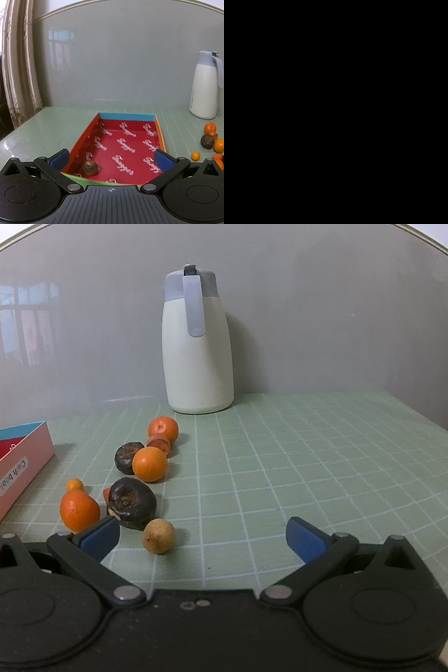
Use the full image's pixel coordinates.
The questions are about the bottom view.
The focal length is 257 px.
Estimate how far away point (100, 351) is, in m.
0.491
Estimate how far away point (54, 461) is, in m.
0.339
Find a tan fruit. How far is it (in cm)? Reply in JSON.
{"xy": [158, 536], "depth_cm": 17.4}
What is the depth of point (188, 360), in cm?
39.5
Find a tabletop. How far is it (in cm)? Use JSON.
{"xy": [331, 465], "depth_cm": 26.7}
